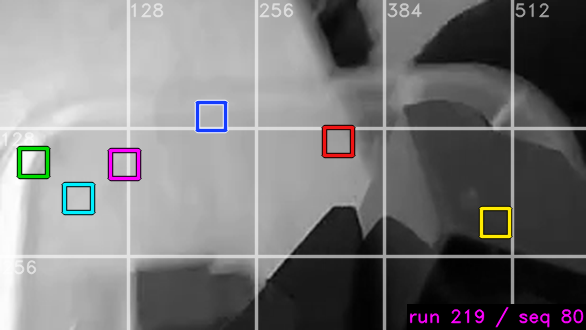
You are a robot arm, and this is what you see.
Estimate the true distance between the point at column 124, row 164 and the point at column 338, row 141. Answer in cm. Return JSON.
{"result_cm": 12.7}

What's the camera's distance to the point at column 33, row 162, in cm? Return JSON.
{"result_cm": 34.7}

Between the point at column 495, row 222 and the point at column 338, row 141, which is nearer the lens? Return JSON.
{"result": "point at column 495, row 222"}

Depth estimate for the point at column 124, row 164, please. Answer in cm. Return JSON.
{"result_cm": 35.3}

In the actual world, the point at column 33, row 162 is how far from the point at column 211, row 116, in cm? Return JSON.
{"result_cm": 10.4}

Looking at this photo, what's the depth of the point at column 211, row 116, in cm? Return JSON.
{"result_cm": 37.2}

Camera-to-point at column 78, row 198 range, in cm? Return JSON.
{"result_cm": 34.1}

